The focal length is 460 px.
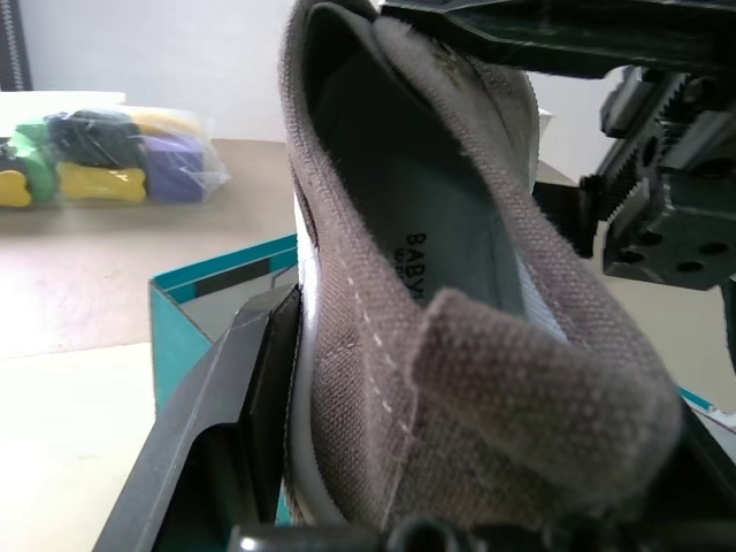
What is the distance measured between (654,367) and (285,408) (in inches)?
2.26

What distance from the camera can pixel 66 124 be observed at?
0.362 m

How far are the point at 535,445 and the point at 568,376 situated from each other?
1.1 centimetres

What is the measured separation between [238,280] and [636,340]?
0.169 metres

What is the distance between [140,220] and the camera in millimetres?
398

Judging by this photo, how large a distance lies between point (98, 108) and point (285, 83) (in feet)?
1.289

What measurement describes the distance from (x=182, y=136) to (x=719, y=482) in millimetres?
454

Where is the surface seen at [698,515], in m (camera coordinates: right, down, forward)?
(0.052, 0.037, 0.069)

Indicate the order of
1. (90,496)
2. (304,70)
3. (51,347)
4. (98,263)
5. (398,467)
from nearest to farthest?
(398,467)
(304,70)
(90,496)
(51,347)
(98,263)

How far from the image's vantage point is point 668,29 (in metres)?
0.079

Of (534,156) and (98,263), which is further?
(98,263)

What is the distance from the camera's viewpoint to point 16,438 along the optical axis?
0.203 metres

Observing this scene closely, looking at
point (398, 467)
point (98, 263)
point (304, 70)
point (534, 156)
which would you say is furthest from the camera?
point (98, 263)

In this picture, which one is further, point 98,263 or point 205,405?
point 98,263

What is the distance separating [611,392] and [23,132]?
0.442 meters

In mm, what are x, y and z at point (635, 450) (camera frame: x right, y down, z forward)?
(37, 23, 61)

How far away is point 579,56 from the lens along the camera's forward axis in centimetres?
8.3

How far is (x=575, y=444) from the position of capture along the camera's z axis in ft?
0.201

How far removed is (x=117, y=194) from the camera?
39.8cm

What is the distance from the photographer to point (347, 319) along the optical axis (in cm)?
7.0

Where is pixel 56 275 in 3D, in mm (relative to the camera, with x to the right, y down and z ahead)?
(-212, -2, 306)

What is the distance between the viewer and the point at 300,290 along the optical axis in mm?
89

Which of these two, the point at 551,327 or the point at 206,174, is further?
the point at 206,174
